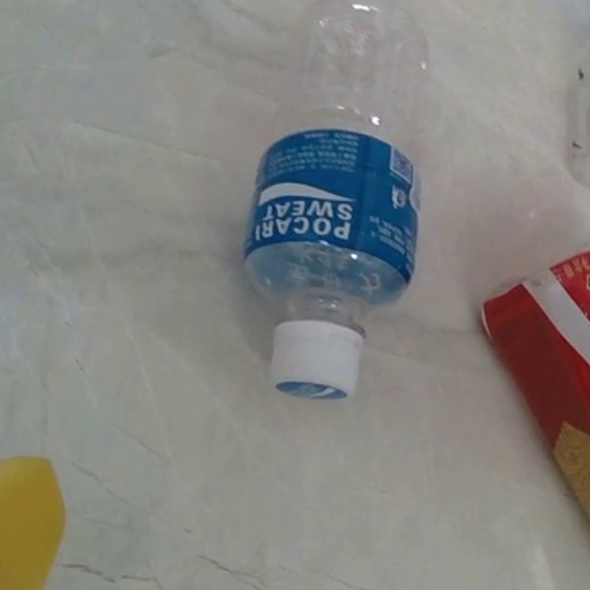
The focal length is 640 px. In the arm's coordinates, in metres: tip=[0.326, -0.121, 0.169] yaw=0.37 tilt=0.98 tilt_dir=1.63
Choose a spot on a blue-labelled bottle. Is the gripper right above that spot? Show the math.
Blue-labelled bottle: at (334, 208)
Where the gripper would land: (192, 533)
Error right in the picture ~ 0.023 m
Error up in the picture ~ 0.098 m
Picture right, in the arm's axes = (cos(yaw), sin(yaw)) = (cos(0.37), sin(0.37)) = (0.932, 0.362)
Picture up, in the arm's axes = (-sin(yaw), cos(yaw)) = (-0.362, 0.932)
Move = error right * picture right + error up * picture up = 0.023 * (0.932, 0.362) + 0.098 * (-0.362, 0.932) = (-0.014, 0.100) m
Goal = tip + move = (0.326, -0.121) + (-0.014, 0.100) = (0.312, -0.021) m
Length of the move = sqrt((-0.014)**2 + 0.100**2) = 0.101 m
Lined up (within 0.02 m)? 0.101 >= 0.02, so no
